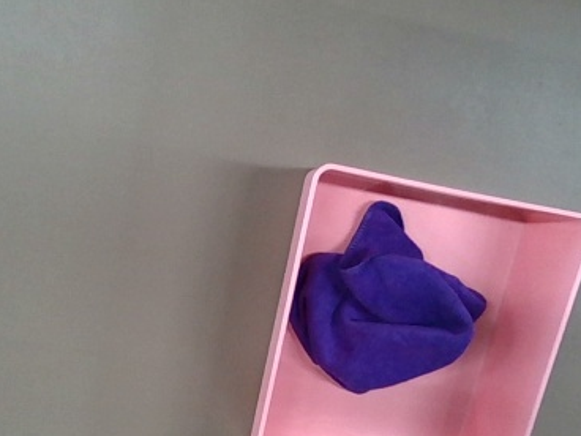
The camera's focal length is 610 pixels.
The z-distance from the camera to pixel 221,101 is 56.9 centimetres.
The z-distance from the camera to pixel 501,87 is 59.8 centimetres.
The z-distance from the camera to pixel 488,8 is 58.6 centimetres.
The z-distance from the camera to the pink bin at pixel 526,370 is 56.9 centimetres.
